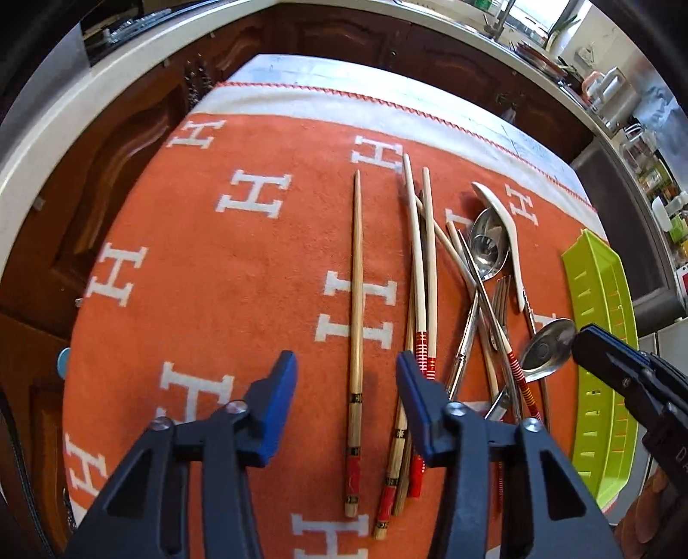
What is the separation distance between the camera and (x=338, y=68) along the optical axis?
0.29 m

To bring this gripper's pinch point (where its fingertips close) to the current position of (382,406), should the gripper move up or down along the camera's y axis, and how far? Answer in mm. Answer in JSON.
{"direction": "down", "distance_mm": 31}

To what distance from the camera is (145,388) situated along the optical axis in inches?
4.64

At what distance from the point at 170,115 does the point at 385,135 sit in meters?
0.31

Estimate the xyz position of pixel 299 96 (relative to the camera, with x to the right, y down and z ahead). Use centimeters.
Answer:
(-4.8, -21.8, 23.3)

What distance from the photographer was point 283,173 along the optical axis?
187mm

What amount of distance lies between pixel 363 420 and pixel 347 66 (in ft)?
1.46

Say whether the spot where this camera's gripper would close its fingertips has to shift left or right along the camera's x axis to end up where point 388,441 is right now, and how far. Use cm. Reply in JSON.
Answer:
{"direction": "right", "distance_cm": 2.7}

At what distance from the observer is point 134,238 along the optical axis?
14.6 cm

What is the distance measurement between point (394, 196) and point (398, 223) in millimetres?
27

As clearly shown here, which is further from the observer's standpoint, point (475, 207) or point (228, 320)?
point (475, 207)

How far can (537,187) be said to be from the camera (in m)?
0.27

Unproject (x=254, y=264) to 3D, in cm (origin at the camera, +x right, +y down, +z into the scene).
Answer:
(-5.5, -1.7, 15.8)

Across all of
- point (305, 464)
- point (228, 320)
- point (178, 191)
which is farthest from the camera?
point (178, 191)

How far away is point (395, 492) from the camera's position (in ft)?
0.40

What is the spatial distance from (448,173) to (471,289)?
0.13 m

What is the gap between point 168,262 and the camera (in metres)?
0.15

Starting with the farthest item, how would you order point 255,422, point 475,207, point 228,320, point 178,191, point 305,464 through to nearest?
point 475,207, point 178,191, point 228,320, point 305,464, point 255,422

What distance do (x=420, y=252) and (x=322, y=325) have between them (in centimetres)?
7.9

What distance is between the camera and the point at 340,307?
15.9 centimetres

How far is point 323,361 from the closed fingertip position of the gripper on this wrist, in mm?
19

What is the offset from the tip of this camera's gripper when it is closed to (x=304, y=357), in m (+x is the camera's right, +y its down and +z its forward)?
(-0.021, 0.002, 0.014)

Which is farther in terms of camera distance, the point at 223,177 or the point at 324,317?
the point at 223,177

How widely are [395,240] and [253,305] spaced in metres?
0.10

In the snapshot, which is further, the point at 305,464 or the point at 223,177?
the point at 223,177

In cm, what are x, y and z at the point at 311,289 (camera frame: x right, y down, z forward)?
(-1.8, -0.2, 15.9)

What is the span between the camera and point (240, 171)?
0.18 m
